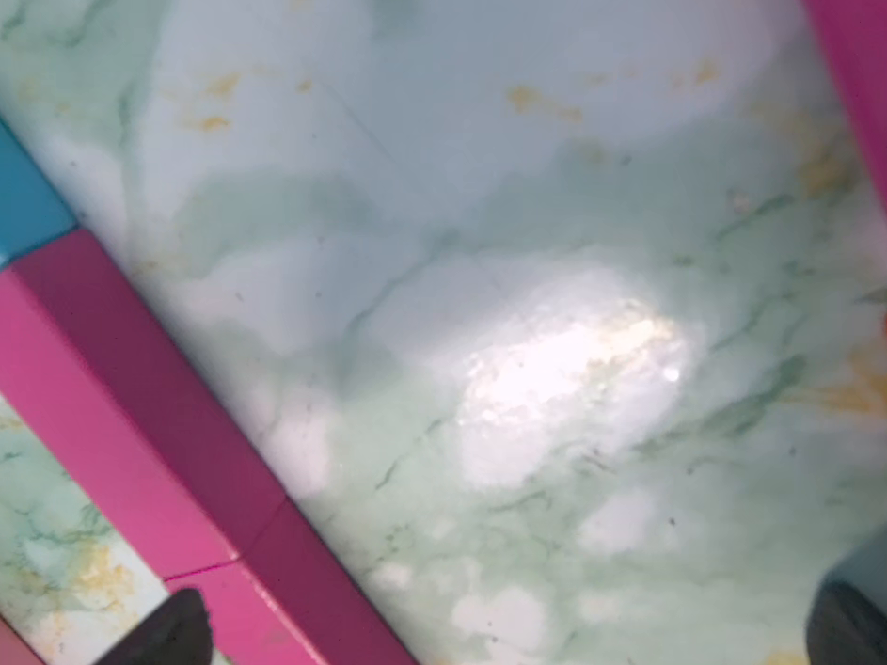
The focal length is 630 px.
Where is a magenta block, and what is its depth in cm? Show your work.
Location: (58, 332)
Endpoints: (7, 266), (239, 554)
Apparent size = sqrt((239 - 7)^2 + (554 - 266)^2) = 370 px
Physical size ≈ 5.9 cm
Distance from the camera = focal length * physical size / apparent size = 630 * 5.9 / 370 = 10.0 cm
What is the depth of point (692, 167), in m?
0.075
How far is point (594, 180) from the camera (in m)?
0.079
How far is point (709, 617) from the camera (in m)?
0.104
